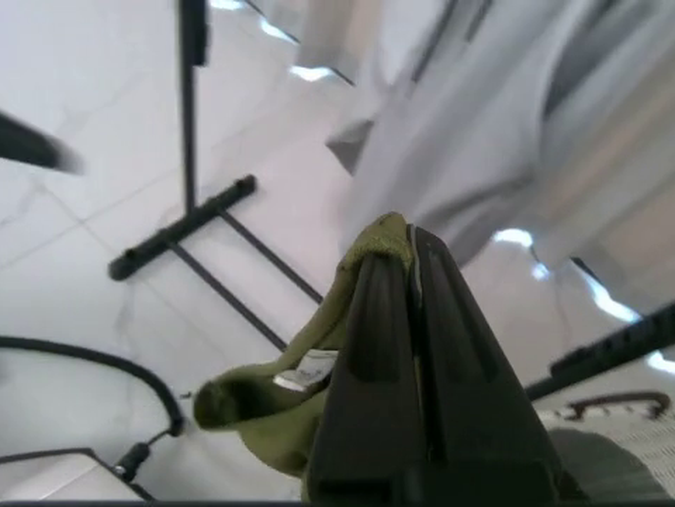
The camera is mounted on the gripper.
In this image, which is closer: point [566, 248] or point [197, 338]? point [197, 338]
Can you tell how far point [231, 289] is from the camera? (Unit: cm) about 102.1 centimeters
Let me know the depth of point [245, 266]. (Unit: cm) about 105.7 centimeters
